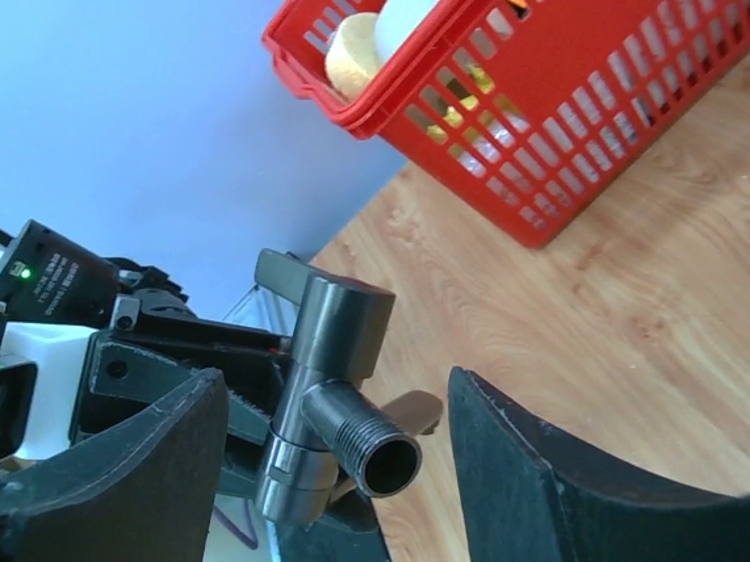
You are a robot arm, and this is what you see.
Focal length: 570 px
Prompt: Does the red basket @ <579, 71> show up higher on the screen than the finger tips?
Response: Yes.

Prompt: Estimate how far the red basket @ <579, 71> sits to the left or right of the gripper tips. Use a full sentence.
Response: The left/right gap between the gripper fingers and the red basket @ <579, 71> measures 17.8 cm to the right.

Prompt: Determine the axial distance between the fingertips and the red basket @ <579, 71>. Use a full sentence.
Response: Depth-wise, along the approach, the red basket @ <579, 71> lies in front of the fingers by 31.2 cm.

